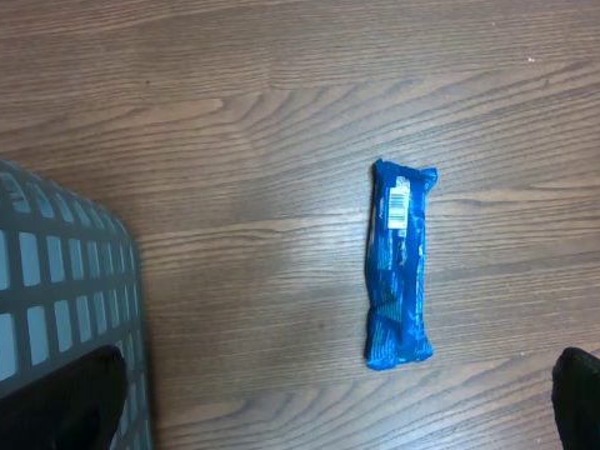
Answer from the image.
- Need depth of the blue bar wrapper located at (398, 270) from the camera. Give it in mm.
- 359 mm
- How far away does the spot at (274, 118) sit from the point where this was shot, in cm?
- 39.9 cm
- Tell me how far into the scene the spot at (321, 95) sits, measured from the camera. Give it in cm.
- 39.9 cm
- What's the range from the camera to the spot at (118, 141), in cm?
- 40.2 cm
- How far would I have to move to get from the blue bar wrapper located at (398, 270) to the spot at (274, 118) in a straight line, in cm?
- 18.8 cm
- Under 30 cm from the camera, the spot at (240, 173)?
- no
